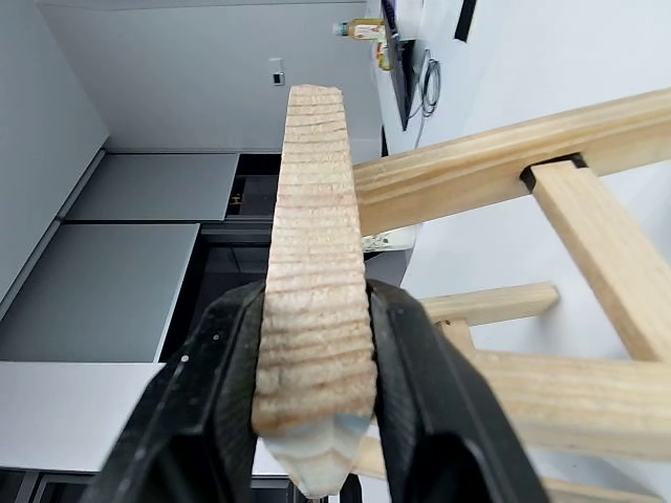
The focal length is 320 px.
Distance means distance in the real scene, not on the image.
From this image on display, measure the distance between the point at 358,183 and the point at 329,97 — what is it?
45mm

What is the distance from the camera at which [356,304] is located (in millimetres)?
80

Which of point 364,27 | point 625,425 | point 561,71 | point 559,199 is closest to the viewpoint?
point 625,425

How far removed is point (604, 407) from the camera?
0.080m

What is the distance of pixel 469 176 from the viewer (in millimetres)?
121

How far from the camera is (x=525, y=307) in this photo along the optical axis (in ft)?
0.964

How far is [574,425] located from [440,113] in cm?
64.6

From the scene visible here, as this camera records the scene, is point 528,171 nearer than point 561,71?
Yes

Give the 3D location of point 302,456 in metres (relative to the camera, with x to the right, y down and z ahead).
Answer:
(-0.006, 0.046, 0.078)

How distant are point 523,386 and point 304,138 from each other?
10.7cm

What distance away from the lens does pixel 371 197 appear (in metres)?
0.123

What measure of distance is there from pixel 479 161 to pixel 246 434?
116 mm

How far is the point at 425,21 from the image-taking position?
703mm

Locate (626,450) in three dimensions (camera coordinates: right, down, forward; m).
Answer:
(0.079, 0.047, 0.082)

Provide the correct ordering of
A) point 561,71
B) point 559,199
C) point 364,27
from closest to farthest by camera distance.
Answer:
point 559,199, point 561,71, point 364,27

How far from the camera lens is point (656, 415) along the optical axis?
0.257 ft

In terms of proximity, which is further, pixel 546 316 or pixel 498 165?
pixel 546 316

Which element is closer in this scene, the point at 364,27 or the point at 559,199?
the point at 559,199

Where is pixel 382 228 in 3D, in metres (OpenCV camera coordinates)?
(0.023, -0.017, 0.132)

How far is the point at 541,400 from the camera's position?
0.081 m

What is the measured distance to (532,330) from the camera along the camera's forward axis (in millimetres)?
327

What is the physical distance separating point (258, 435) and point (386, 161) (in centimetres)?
10.4

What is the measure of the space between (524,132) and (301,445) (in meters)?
0.130
